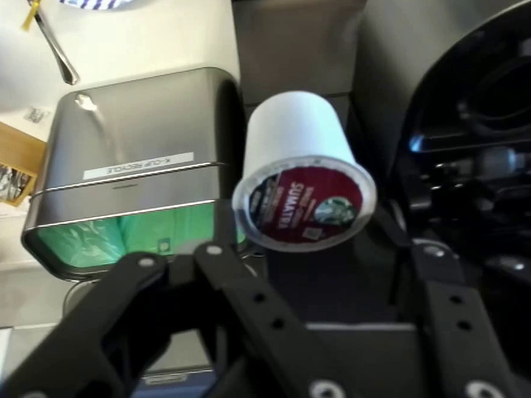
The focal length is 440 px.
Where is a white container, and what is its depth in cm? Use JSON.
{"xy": [306, 190], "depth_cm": 15.0}
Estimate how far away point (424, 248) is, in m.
0.126
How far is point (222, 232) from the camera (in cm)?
13.8
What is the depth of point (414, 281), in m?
0.109
